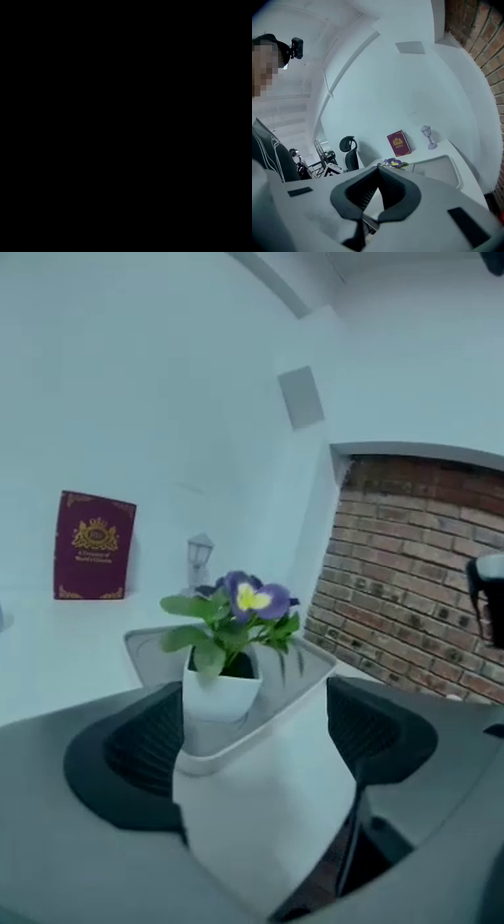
<question>Could you estimate how far the flower at (393, 162) is from the camera? No need to be exact. Answer in a sentence.</question>
<answer>By my estimate, the flower at (393, 162) is 27 centimeters from the camera.</answer>
<question>How far is the spot at pixel (346, 125) from me, looking through this camera? No need to be exact. Answer in a sentence.</question>
<answer>The camera is separated from the spot at pixel (346, 125) by 109 centimeters.</answer>
<question>Looking at this photo, is the spot at pixel (327, 72) or the spot at pixel (428, 93) farther from where the picture was taken? Answer in a sentence.</question>
<answer>Of the spot at pixel (327, 72) and the spot at pixel (428, 93), the more remote from the camera is the spot at pixel (327, 72).</answer>
<question>Determine whether the spot at pixel (403, 66) is located at a distance greater than 80 centimeters from the camera. Write 1 for yes and 0 for no.</question>
<answer>0</answer>
